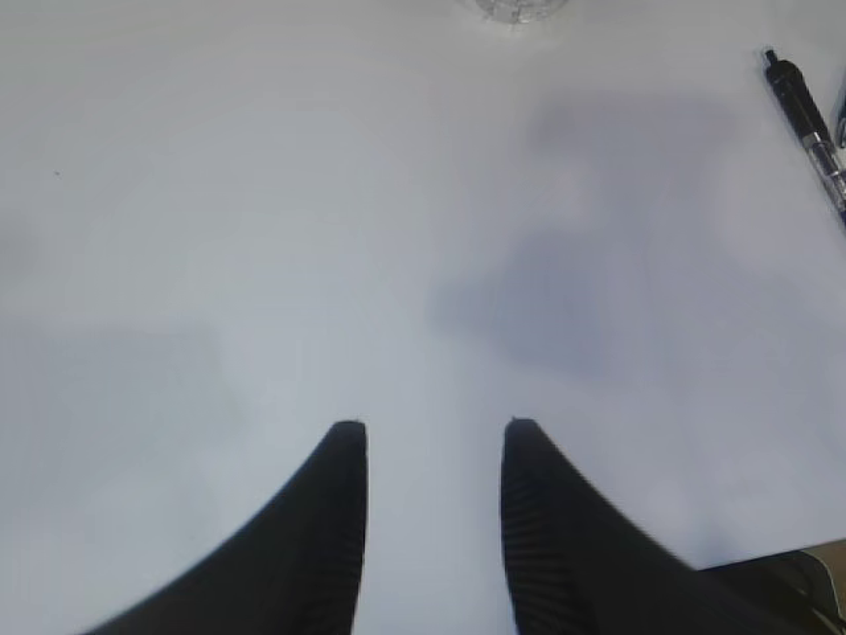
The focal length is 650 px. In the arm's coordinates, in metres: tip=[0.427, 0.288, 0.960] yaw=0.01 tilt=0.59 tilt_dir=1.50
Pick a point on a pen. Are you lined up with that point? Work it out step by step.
Pen: at (785, 80)
Going straight down, the gripper lands at: (405, 449)
Gap right in the image ≈ 0.196 m
Gap up in the image ≈ 0.192 m
Image right, in the arm's axes = (cos(yaw), sin(yaw)) = (cos(0.01), sin(0.01)) = (1.000, 0.010)
Image up, in the arm's axes = (-sin(yaw), cos(yaw)) = (-0.010, 1.000)
Move = gap right * image right + gap up * image up = 0.196 * (1.000, 0.010) + 0.192 * (-0.010, 1.000) = (0.194, 0.194) m
Goal = tip + move = (0.427, 0.288) + (0.194, 0.194) = (0.621, 0.482) m
Distance to move = sqrt(0.194^2 + 0.194^2) = 0.274 m
Lined up (within 0.02 m)? 0.274 >= 0.02, so no
